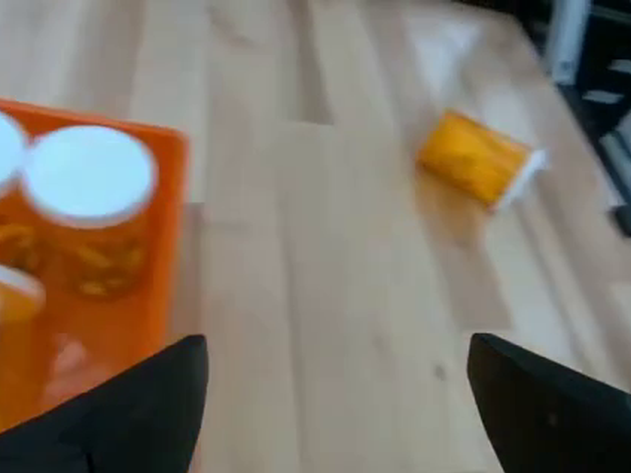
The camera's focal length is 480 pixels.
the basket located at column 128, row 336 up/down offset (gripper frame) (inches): 1.8 down
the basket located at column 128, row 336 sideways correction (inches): 3.4 to the left
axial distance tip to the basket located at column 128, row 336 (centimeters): 9.6
